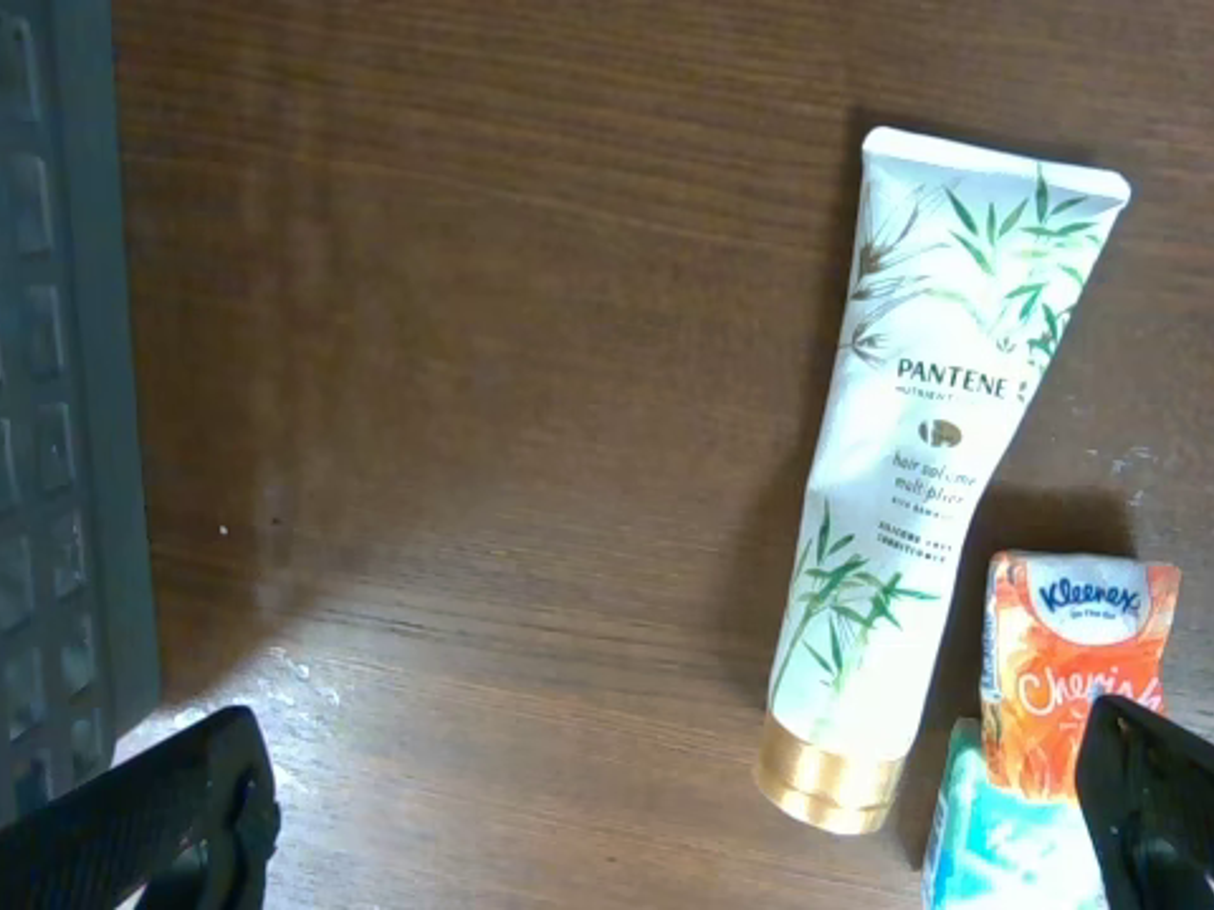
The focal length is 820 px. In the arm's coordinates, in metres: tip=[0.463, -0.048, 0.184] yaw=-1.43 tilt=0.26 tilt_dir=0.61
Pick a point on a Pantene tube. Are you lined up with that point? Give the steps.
Pantene tube: pixel (985, 223)
Where the gripper would land: (745, 434)
Error right in the picture ~ 0.067 m
Error up in the picture ~ 0.068 m
Picture right, in the arm's axes = (cos(yaw), sin(yaw)) = (cos(-1.43), sin(-1.43)) = (0.140, -0.990)
Picture up, in the arm's axes = (-sin(yaw), cos(yaw)) = (0.990, 0.140)
Move = error right * picture right + error up * picture up = 0.067 * (0.140, -0.990) + 0.068 * (0.990, 0.140) = (0.077, -0.057) m
Goal = tip + move = (0.463, -0.048) + (0.077, -0.057) = (0.540, -0.105) m
Distance to move = sqrt(0.077**2 + (-0.057)**2) = 0.096 m
Lined up (within 0.02 m)? 0.096 >= 0.02, so no
